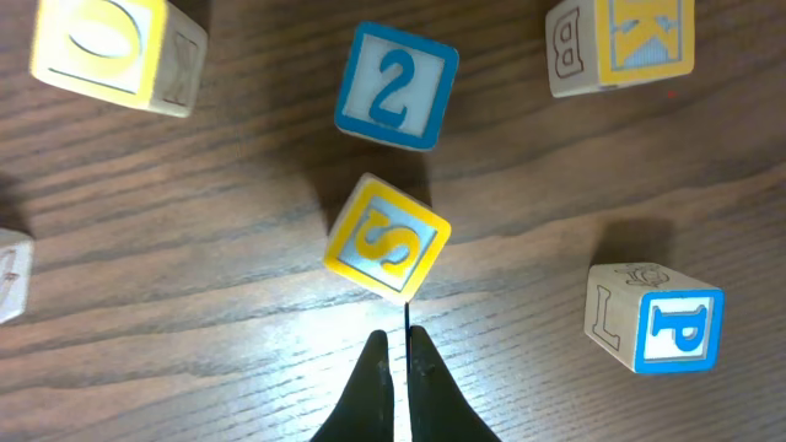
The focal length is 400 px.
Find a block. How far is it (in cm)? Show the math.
Position in the image: (402, 66)
Endpoints: (381, 143), (410, 35)
Size in pixels = √((410 − 381)² + (143 − 35)²) = 112 px
Real size ≈ 3.1 cm
Distance from the camera = focal length × real size ÷ size in pixels = 400 × 3.1 ÷ 112 = 11.1 cm
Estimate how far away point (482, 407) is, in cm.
16.6
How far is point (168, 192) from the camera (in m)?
0.140
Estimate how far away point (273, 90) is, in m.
0.138
